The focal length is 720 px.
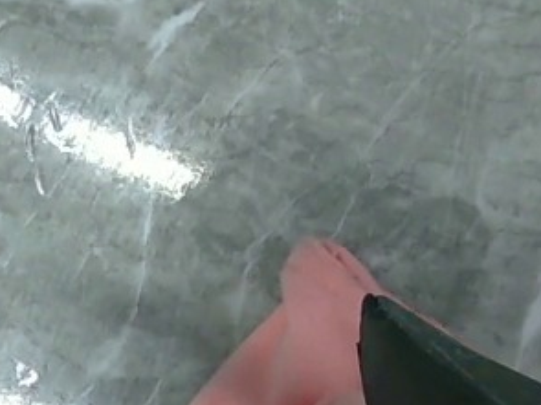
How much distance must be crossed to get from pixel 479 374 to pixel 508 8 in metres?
0.161

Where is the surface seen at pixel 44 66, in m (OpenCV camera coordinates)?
(-0.071, -0.043, 0.222)

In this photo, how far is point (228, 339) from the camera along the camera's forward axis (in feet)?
0.741

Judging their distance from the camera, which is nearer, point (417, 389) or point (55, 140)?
point (417, 389)

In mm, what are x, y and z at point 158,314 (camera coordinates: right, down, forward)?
(-36, 35, 225)

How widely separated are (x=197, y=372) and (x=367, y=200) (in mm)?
76

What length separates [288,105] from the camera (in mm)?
227

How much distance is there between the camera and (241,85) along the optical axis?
226 millimetres

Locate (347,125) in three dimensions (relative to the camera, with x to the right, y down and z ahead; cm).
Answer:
(2.4, -2.4, 22.8)

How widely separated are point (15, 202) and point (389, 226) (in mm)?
118

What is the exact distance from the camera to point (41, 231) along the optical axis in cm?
22.2

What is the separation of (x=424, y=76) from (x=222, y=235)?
0.262 feet

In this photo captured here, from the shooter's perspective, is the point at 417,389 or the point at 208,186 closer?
the point at 417,389

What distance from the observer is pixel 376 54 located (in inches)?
9.02

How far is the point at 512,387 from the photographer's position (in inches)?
3.86

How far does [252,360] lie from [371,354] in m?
0.082

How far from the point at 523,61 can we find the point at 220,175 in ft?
0.329

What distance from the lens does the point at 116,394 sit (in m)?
0.224

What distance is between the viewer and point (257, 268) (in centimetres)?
22.7

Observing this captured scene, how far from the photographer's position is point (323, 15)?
0.228 m
